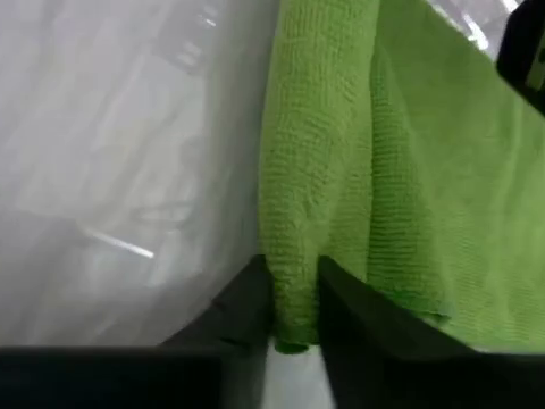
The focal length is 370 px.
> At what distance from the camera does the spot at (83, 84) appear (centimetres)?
8.5 centimeters
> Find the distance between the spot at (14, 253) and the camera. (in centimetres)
7.4 centimeters
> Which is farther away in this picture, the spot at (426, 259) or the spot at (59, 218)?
the spot at (426, 259)
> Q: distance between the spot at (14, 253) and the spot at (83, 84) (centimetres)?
4.1 centimeters
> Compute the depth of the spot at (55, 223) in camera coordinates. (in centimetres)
7.9 centimeters
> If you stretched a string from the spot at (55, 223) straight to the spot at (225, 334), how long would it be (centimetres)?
4.8 centimeters
